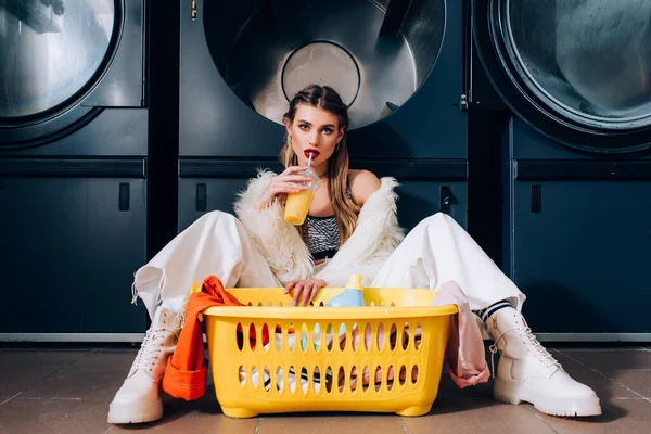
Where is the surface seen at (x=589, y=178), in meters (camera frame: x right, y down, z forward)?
(0.71, -0.10, 1.68)

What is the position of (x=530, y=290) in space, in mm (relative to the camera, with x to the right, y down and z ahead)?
(549, 196, 1669)

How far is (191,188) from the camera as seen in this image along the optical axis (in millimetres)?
1641

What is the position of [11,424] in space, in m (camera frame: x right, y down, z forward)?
(-0.53, 0.35, 1.05)

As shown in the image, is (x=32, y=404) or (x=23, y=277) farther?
(x=23, y=277)

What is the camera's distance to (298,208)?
1.38 meters

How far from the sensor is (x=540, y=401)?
1117 millimetres

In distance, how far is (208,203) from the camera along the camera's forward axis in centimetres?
164

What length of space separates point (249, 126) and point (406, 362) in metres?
0.83

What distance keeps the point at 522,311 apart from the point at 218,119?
0.96m

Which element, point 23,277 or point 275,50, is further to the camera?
point 275,50

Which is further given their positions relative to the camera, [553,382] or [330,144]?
[330,144]

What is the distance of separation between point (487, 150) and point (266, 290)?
0.94 metres

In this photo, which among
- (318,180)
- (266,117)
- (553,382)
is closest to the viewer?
(553,382)

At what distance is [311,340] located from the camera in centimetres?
103

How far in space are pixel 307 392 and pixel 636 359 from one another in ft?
3.16

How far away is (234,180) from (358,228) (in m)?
0.38

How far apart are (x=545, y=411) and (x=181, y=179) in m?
1.04

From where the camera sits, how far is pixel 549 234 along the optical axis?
65.9 inches

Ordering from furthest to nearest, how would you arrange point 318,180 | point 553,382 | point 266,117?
point 266,117 → point 318,180 → point 553,382

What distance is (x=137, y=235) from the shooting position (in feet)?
5.40

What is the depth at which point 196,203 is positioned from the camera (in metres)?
1.64

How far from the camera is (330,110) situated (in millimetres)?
1523
